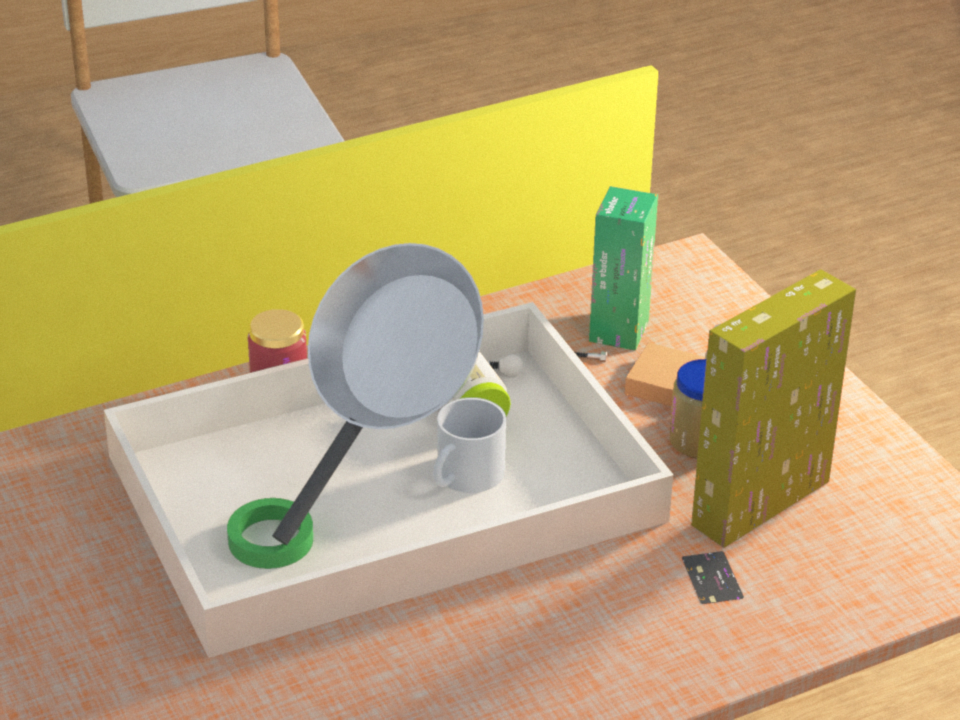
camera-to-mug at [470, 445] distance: 2.68 m
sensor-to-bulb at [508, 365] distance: 2.90 m
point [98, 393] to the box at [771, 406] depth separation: 0.50 m
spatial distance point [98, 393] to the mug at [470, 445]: 0.66 m
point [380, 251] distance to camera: 2.69 m
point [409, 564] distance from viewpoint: 2.54 m
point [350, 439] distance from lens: 2.63 m
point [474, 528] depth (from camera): 2.56 m
